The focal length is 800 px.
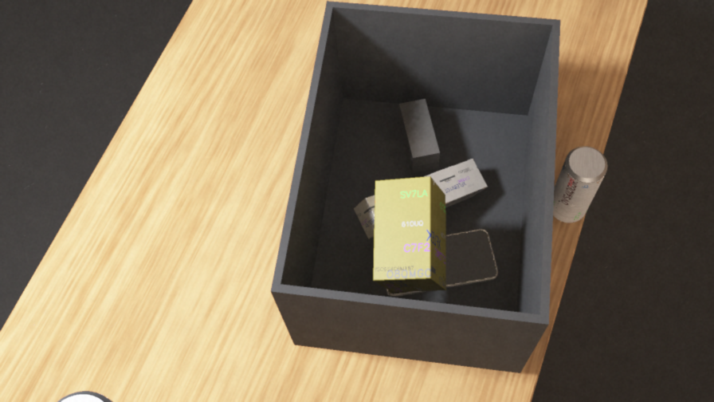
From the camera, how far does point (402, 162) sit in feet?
3.872

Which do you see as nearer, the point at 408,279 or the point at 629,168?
the point at 408,279

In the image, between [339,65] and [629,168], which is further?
[629,168]

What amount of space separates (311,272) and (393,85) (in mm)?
303

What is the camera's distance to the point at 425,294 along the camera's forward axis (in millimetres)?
1091

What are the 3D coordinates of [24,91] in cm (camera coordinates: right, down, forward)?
(-85.8, -28.3, 206.4)

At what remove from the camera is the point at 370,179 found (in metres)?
1.170

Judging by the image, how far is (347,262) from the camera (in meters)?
1.116

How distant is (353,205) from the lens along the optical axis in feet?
3.785

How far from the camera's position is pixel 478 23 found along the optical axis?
1026 mm

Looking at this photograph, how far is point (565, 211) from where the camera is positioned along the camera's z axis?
109.8cm

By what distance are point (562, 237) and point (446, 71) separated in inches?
11.17

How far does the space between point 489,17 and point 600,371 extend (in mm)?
958

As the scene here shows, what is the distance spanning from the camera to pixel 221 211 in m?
1.163

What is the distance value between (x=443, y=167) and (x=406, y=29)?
221mm

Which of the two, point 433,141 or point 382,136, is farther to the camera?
point 382,136

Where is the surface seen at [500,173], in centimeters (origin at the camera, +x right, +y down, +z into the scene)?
(20.9, -4.0, 116.5)
